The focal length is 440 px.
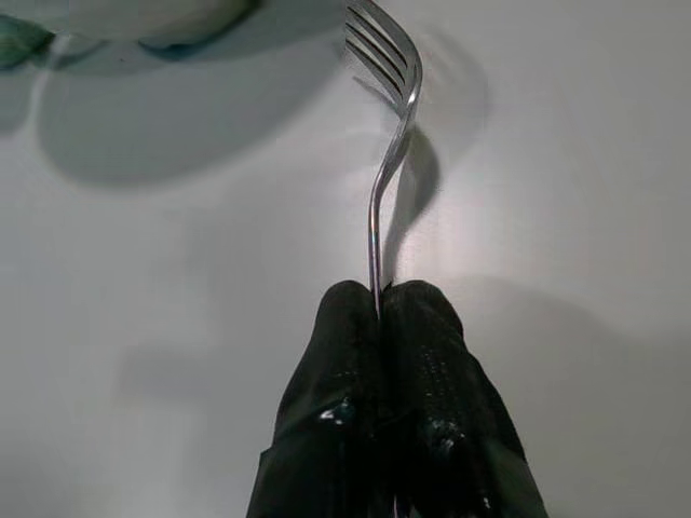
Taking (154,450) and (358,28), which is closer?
(154,450)

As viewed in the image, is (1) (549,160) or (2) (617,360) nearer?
(2) (617,360)

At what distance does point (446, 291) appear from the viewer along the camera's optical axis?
115mm

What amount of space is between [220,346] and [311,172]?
62mm

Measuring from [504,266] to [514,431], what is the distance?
2.19 inches

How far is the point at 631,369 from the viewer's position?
0.314 feet

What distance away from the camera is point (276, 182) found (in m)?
0.147

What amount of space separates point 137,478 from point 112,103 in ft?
0.516

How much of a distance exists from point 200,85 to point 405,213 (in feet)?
0.365

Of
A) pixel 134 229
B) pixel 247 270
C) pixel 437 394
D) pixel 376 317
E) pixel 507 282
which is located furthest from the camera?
pixel 134 229

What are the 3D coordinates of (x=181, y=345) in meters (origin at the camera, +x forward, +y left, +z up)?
(0.132, 0.049, -0.028)

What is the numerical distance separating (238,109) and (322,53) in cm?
3.8

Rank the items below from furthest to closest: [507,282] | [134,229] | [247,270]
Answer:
[134,229] > [247,270] > [507,282]

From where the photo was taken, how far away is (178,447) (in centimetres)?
11.9

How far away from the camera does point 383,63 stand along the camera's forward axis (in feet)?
0.469

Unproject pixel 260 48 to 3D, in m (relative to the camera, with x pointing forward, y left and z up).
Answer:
(0.180, 0.035, 0.085)

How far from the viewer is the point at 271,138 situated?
0.156 m

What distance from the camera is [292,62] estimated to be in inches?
6.65

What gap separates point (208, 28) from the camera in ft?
0.590

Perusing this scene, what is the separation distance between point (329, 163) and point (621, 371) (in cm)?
9.7

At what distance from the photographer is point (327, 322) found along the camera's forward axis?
3.20 inches

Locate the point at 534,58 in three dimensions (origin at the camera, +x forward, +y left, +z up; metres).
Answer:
(0.138, -0.060, 0.062)

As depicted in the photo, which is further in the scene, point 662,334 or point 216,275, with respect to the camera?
point 216,275
